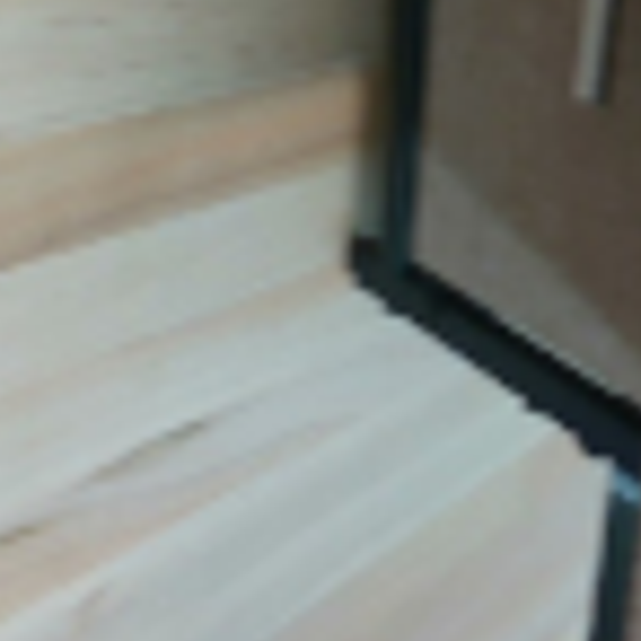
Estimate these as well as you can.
How do point (425, 162) and point (513, 522) compare, which is closer to the camera?
=> point (425, 162)
the depth at point (575, 118)?
=> around 45.4 centimeters
Could you estimate how far point (136, 197) is from the camera?
=> around 42.6 centimeters
